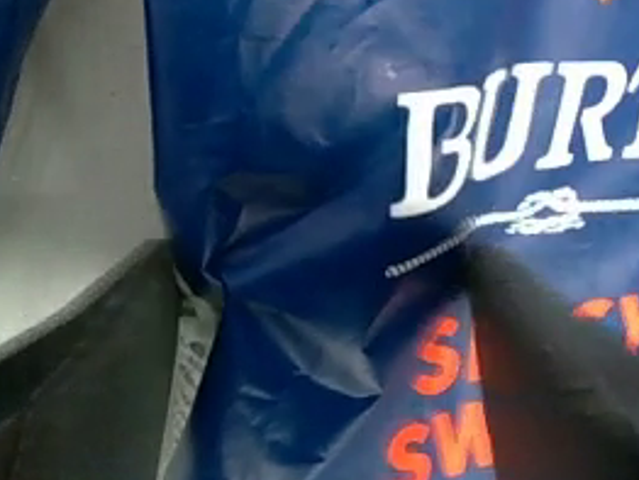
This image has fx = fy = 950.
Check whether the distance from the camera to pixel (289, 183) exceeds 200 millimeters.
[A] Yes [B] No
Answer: [B] No
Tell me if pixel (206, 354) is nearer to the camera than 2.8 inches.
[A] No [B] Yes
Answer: [A] No
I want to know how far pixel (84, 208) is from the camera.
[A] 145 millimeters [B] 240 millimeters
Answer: [A] 145 millimeters
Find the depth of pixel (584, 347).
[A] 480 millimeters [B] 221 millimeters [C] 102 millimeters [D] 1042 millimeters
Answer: [C] 102 millimeters
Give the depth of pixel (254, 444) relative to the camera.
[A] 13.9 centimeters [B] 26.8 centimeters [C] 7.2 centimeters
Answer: [A] 13.9 centimeters
